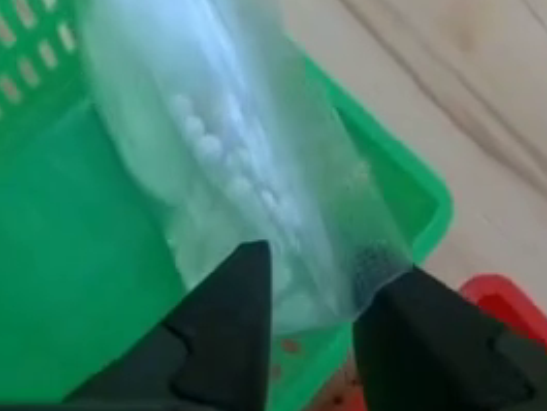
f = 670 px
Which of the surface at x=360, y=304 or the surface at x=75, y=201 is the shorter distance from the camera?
The surface at x=360, y=304.
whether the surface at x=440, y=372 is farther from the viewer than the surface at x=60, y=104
No.
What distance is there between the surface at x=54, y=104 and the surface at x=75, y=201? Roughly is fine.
3 centimetres.
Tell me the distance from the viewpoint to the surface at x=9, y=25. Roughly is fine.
15 centimetres.
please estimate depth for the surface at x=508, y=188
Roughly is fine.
22 centimetres.
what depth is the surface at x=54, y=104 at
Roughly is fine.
19 centimetres.
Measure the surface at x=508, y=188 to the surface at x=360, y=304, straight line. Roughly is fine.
14 centimetres.
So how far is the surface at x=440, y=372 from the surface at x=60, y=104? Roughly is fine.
15 centimetres.
